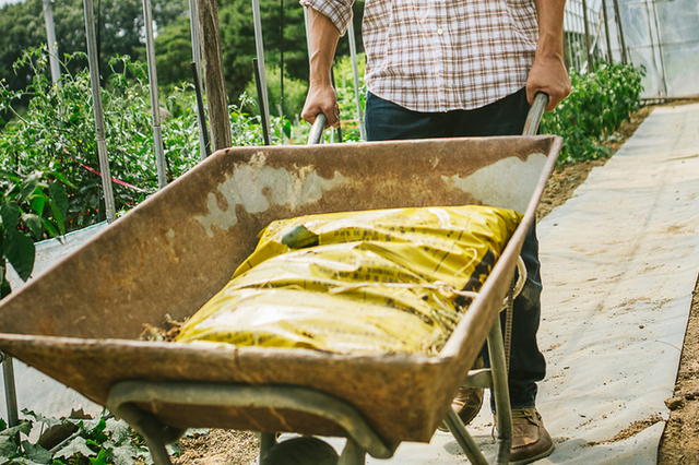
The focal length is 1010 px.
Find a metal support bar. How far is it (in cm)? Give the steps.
Location: (240, 398)
Edges: (109, 394), (395, 444)
Size in the image = sqrt((395 - 109)^2 + (444 - 394)^2) = 290 px
True size ≈ 41.2 cm
Distance = focal length * true size / size in the image = 1010 * 41.2 / 290 = 143.5 cm
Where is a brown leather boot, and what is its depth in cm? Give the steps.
Location: (466, 401)
Edges: (448, 430), (482, 358)
Size in the image = sqrt((482 - 448)^2 + (430 - 358)^2) = 80 px
True size ≈ 18.5 cm
Distance = focal length * true size / size in the image = 1010 * 18.5 / 80 = 233.6 cm
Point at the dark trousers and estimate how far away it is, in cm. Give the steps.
Location: (482, 124)
Edges: (442, 114), (534, 402)
Size in the image = sqrt((534 - 442)^2 + (402 - 114)^2) = 302 px
True size ≈ 68.3 cm
Distance = focal length * true size / size in the image = 1010 * 68.3 / 302 = 228.4 cm
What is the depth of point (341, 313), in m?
1.545
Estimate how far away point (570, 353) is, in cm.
279.8
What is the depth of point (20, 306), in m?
1.546
